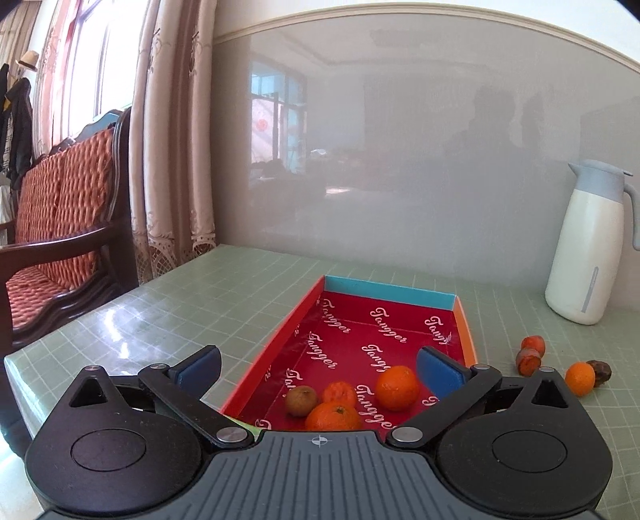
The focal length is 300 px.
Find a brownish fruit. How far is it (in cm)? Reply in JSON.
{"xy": [301, 401], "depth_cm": 22.0}
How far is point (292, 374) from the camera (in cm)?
28.0
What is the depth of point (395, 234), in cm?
56.5
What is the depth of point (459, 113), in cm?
44.2
